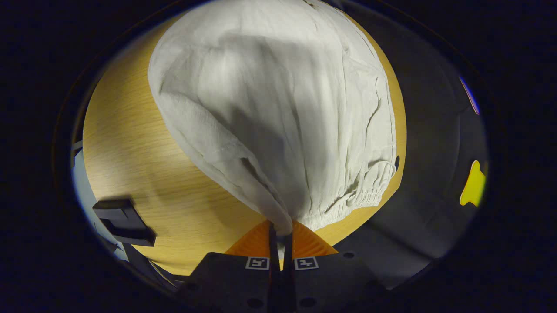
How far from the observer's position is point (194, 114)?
8.0 cm

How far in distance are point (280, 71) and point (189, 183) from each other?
0.451ft

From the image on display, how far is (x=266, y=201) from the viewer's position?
0.368 ft

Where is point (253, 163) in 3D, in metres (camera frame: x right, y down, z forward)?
(-0.020, 0.003, 0.106)

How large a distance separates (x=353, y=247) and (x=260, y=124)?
59.1 centimetres

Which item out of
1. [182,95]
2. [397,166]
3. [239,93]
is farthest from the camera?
[397,166]

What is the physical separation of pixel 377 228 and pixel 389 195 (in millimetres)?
206

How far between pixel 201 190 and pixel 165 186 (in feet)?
0.11

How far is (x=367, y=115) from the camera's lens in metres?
0.18

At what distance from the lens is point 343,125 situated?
0.481ft

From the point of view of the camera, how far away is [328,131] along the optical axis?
0.454 ft

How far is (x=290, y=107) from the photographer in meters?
0.12

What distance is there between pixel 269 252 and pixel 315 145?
114 mm

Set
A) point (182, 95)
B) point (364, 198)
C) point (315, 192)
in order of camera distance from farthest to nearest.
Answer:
point (364, 198) → point (315, 192) → point (182, 95)

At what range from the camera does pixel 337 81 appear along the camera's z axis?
0.13m

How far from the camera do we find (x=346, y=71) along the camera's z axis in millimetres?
137

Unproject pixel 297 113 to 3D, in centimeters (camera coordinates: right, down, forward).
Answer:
(1.7, -4.9, 12.2)

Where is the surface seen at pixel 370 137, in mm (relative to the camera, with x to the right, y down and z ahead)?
(147, -42, 186)

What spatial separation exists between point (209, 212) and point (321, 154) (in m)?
0.13

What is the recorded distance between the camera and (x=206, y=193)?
0.10 meters

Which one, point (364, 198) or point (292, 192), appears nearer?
point (292, 192)

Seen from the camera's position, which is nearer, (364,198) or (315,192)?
(315,192)
